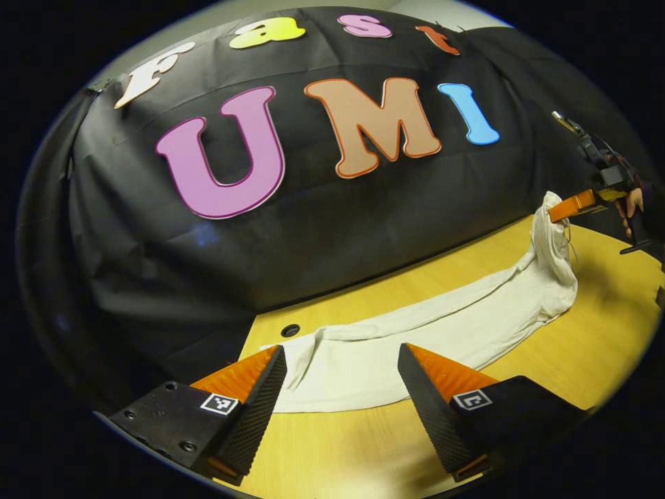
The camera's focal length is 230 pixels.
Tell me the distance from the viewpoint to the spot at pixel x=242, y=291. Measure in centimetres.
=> About 56.8 centimetres
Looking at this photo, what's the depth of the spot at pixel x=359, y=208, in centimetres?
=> About 52.6 centimetres
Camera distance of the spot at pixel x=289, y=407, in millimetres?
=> About 270 millimetres
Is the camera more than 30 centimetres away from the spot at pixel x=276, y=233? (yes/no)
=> Yes
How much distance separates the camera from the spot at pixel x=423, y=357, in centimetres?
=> About 11.2 centimetres
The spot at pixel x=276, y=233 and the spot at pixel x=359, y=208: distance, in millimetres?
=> About 210 millimetres
